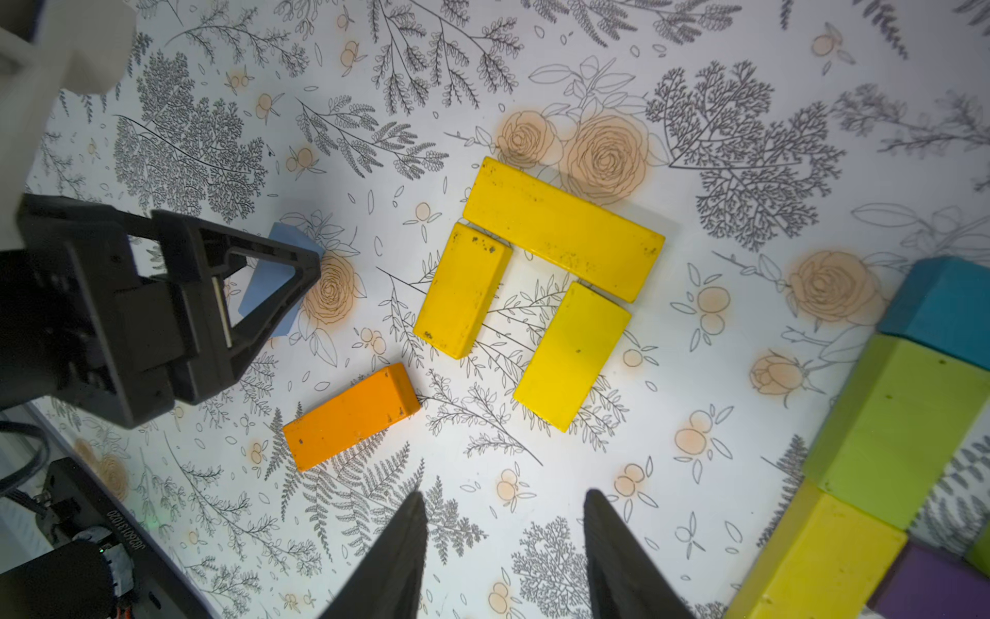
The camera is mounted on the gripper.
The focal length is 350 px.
How should the TCP move vertically in its camera image, up or down, to point straight at the pale yellow block seen at column 476, row 256?
up
From fingertips to the orange block seen at column 379, row 401, what's the distance, in centimeters? Just the number.
11.6
My fingers vs the pale yellow block seen at column 476, row 256: how far apart, left to right, in centimeters? Just the number. Positive means right.
-1.3
How far forward, along the gripper's axis, is the pale yellow block seen at column 476, row 256 from the tips of the jaws, in centimeters? Just the number.
10.1
